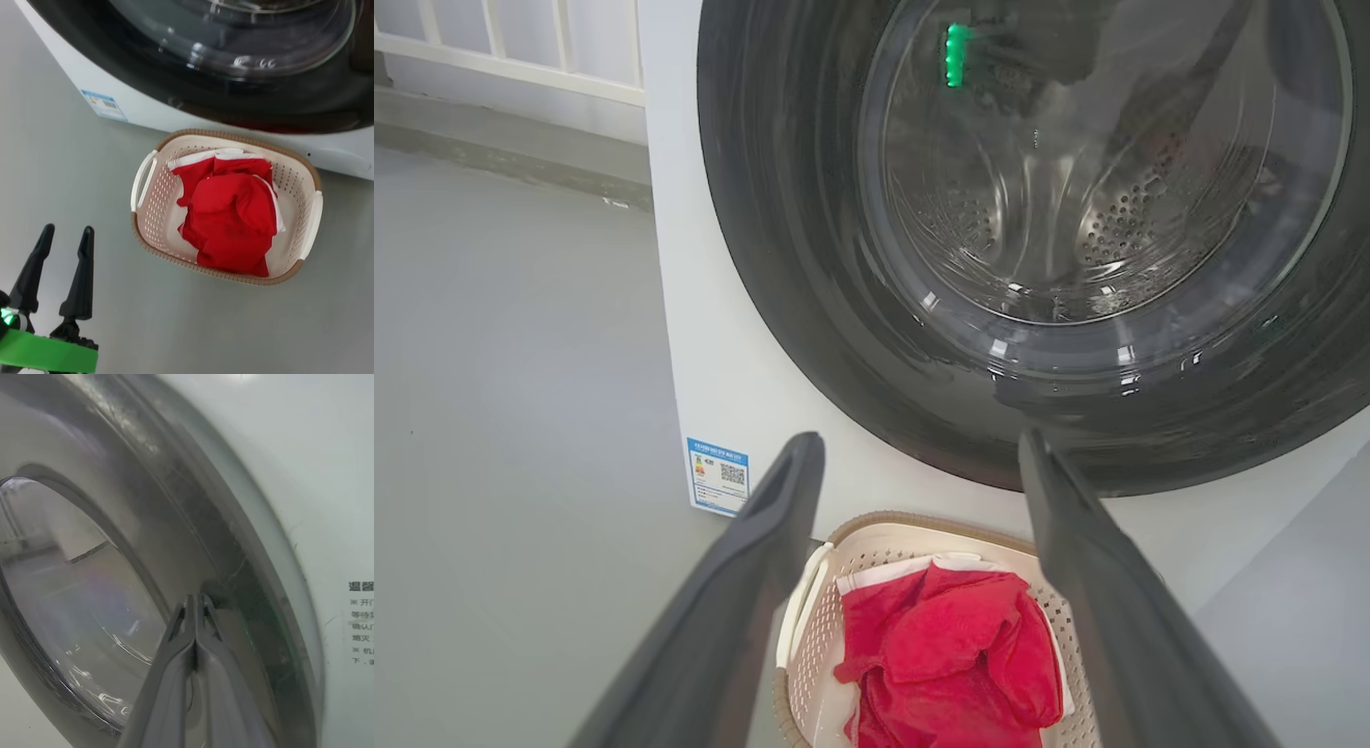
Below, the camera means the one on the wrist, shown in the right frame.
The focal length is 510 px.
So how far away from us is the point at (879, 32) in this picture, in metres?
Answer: Maybe 0.312 metres.
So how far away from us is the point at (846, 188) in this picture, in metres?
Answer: Maybe 0.361 metres.
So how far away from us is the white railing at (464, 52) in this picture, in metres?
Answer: Maybe 1.353 metres.
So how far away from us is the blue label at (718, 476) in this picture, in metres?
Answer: Maybe 0.586 metres.
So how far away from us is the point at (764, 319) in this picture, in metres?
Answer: Maybe 0.410 metres.
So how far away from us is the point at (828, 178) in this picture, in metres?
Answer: Maybe 0.353 metres.
